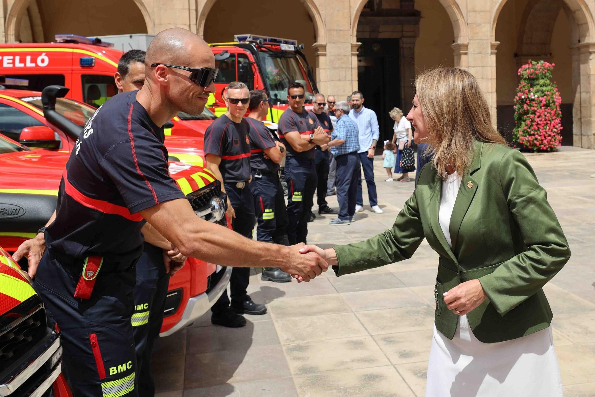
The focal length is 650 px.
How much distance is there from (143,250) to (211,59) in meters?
1.15

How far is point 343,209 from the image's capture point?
389 inches

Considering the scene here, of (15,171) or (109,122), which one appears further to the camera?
(15,171)

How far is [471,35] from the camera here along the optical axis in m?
20.0

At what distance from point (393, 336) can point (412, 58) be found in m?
19.0

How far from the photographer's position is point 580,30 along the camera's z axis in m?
20.8

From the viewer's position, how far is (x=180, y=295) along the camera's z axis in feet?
13.5

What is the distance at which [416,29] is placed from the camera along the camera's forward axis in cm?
2262

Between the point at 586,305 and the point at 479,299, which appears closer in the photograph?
the point at 479,299

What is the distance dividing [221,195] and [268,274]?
2218 mm

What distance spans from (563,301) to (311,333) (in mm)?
2342

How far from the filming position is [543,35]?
23.3 m

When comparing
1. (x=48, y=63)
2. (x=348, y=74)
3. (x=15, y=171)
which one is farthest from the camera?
(x=348, y=74)

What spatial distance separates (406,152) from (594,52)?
10.2 meters

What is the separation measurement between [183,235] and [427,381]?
1.21m

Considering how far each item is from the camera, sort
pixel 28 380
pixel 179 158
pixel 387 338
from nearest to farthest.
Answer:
pixel 28 380 → pixel 387 338 → pixel 179 158

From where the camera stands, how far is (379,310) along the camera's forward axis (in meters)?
5.70

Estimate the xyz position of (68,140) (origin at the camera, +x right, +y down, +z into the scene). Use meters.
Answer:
(-2.23, -0.56, 6.30)

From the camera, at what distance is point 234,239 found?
8.27 ft

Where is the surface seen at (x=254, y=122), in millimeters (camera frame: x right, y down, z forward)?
(-456, -805, 6875)

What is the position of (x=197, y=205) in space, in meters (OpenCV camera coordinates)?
(-0.68, 0.05, 4.38)

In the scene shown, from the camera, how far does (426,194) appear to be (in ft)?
8.69

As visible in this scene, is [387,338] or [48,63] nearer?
[387,338]
